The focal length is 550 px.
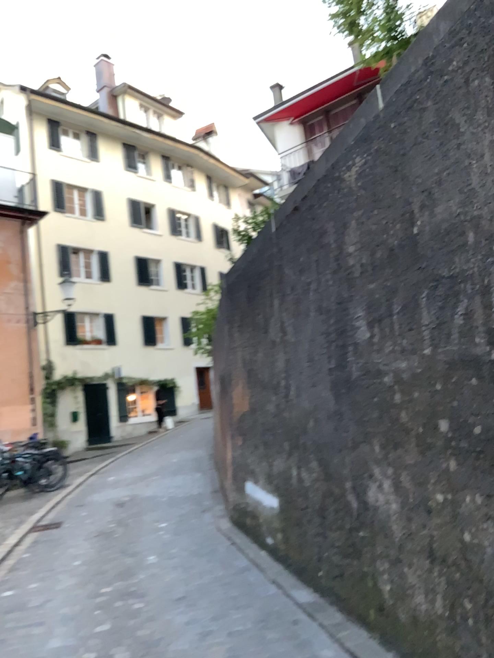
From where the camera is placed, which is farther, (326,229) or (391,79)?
(326,229)

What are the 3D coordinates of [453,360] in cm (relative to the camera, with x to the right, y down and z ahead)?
(90, 16, 240)

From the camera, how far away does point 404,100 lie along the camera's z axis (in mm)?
2805

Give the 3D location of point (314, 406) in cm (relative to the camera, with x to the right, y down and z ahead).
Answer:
(46, 57, 376)

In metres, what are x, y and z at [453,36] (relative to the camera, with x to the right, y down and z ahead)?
(0.91, -1.25, 2.42)

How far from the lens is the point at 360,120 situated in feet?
10.6

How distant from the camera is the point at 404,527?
269 centimetres

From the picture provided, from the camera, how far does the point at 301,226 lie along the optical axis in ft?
13.5

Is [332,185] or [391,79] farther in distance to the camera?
[332,185]

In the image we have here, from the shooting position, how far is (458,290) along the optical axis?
238 centimetres

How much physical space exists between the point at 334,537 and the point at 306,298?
1.59 m

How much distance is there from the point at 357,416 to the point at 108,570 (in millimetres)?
2879

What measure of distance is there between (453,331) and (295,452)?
1953 mm

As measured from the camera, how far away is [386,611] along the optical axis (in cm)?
283

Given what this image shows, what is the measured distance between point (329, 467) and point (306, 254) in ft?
4.91

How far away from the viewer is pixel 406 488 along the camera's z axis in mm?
2686

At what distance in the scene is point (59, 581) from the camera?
15.2 ft

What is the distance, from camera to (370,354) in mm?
3078

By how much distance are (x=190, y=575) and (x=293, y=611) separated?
3.74ft

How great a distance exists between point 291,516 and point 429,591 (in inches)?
69.0
